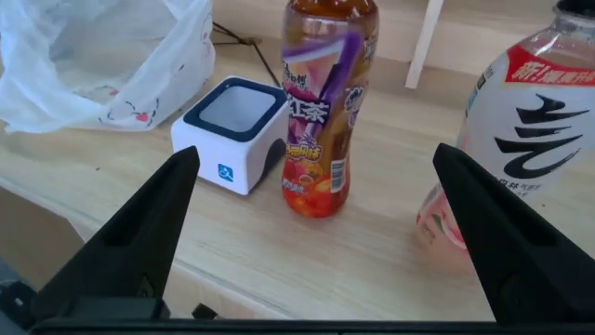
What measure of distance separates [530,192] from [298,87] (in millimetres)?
159

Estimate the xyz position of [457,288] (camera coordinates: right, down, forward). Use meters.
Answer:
(0.136, 0.101, 0.253)

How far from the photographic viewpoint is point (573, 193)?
1.084 ft

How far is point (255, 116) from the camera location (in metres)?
0.321

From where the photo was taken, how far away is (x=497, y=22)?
1.544 feet

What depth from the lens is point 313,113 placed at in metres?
0.215

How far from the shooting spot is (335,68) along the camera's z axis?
0.189 m

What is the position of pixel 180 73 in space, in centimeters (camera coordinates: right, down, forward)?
(-14.8, -12.2, 39.4)

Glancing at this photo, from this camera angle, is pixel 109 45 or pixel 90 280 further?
pixel 109 45

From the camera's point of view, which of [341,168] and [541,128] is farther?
[341,168]

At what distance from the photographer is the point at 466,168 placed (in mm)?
107

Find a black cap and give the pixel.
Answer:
(576, 6)

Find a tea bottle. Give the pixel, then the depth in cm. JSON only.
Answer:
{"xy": [324, 102], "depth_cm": 20.6}

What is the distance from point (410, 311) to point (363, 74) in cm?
18.4

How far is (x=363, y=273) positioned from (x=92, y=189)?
292 millimetres

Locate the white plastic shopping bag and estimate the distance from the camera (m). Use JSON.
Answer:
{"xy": [102, 56], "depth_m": 0.571}

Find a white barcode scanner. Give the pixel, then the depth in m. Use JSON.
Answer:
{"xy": [232, 137], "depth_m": 0.299}

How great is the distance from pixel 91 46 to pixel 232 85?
39.1 cm

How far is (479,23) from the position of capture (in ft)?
1.578

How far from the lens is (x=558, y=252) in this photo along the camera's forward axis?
73mm

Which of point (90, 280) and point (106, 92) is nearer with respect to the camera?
point (90, 280)
